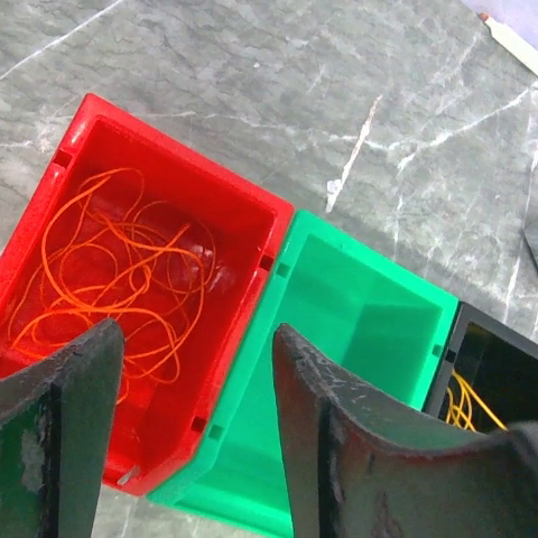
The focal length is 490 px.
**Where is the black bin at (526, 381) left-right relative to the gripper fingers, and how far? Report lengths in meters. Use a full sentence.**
The lateral move that lines the hand up with the black bin at (526, 381) is 0.229 metres right.

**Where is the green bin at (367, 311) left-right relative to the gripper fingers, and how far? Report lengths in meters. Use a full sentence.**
The lateral move that lines the hand up with the green bin at (367, 311) is 0.113 metres right.

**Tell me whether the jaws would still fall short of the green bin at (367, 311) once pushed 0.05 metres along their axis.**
Yep

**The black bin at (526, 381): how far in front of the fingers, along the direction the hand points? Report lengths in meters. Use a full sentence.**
In the gripper's forward direction, the gap from the tips to the black bin at (526, 381) measures 0.079 metres.

